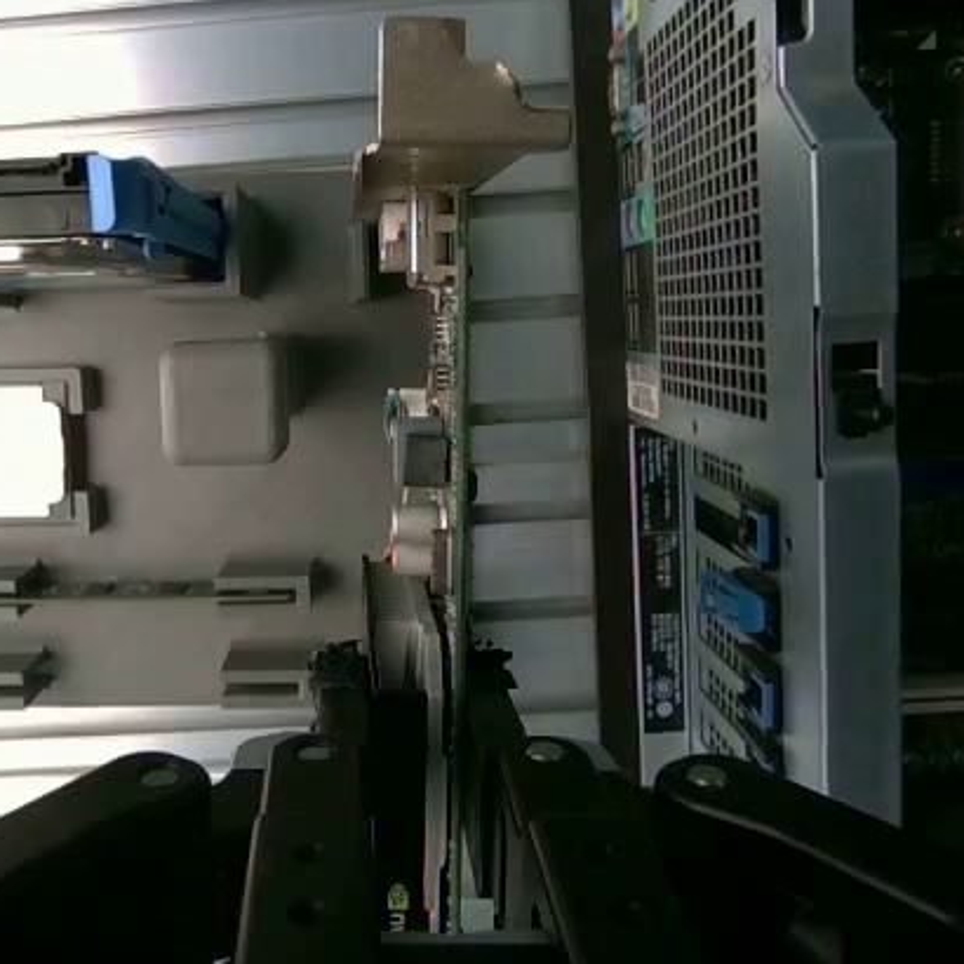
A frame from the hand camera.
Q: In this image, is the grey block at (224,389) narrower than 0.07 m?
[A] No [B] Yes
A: [B] Yes
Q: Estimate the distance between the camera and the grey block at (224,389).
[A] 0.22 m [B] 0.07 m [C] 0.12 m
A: [A] 0.22 m
